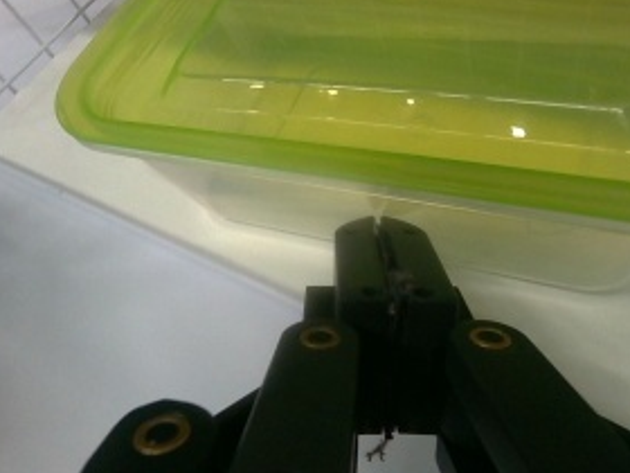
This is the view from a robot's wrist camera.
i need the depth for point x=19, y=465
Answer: 13.9 centimetres
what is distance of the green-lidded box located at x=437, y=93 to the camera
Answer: 17.0 centimetres
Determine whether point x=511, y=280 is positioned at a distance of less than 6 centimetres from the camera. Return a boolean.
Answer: False
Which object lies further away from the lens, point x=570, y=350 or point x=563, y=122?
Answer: Point x=563, y=122
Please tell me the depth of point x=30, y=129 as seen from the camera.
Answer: 20.2 centimetres
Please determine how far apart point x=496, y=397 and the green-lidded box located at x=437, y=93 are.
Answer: 13.2 centimetres
